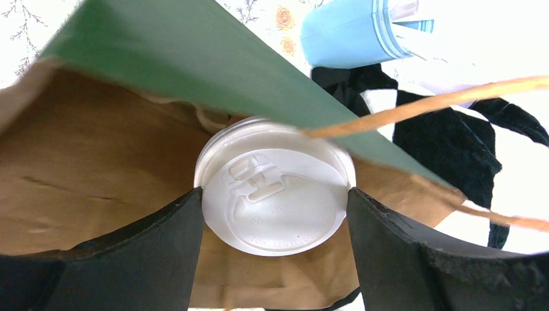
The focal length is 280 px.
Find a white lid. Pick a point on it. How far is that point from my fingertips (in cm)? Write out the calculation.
Where the fingertips would meet: at (275, 193), depth ≈ 14.9 cm
White lid: at (275, 197), depth ≈ 13.8 cm
Ahead = object depth − fingertip depth = 13.8 − 14.9 = -1.1 cm
Right of the fingertips ≈ 0.0 cm
Down from the fingertips ≈ 0.1 cm
Distance = √(ahead² + right² + down²) = √((-1.1)² + 0.0² + 0.1²) = 1.1 cm
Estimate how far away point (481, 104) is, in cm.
49.5
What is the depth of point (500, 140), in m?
0.411
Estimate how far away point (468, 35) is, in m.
0.568
